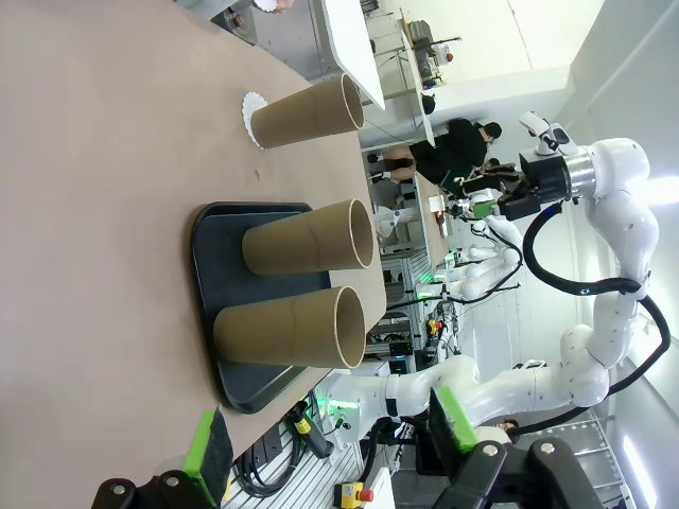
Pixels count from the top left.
Answer this for the image: pixel (311, 361) closer to the camera than pixel (563, 243)? Write 1 for yes and 0 for no. Answer: 1
which is deeper pixel (236, 308) or pixel (405, 28) Answer: pixel (405, 28)
Less than 20 feet between the lens and pixel (421, 326)? Write 1 for yes and 0 for no. Answer: 1
Find the depth of pixel (616, 433). No need to be exact. Answer: about 8 feet
Would you say pixel (349, 235) sits under 3 feet away from the camera? Write 1 for yes and 0 for no. Answer: 1
What's the length of the vector from pixel (421, 326) to pixel (563, 243)? No need to be exact. Answer: about 6 feet
